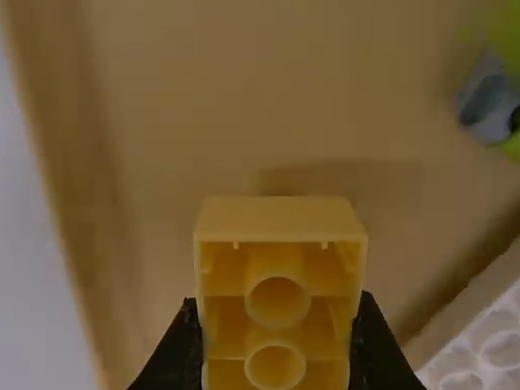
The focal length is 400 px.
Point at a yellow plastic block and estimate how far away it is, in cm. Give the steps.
Pixel: (275, 219)
Edges: (197, 307), (358, 307)
Apparent span = 358 - 197 = 161 px
Actual span ≈ 3.2 cm
Distance = focal length · actual span / apparent span = 400 · 3.2 / 161 = 8.0 cm
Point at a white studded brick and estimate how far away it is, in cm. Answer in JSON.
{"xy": [500, 345], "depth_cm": 10.6}
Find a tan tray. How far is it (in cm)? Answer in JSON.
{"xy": [213, 61], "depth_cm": 9.6}
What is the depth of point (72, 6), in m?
0.093
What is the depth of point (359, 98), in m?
0.098
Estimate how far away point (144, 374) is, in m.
0.064
